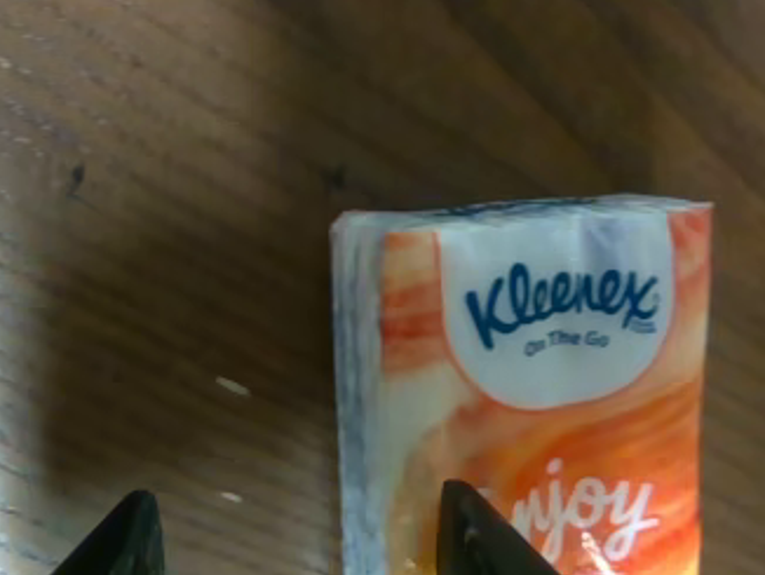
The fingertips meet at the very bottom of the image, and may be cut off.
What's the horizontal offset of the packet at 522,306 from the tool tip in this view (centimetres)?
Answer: 3.1 cm right.
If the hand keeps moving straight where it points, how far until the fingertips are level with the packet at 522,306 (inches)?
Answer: Approx. 0.6 in.
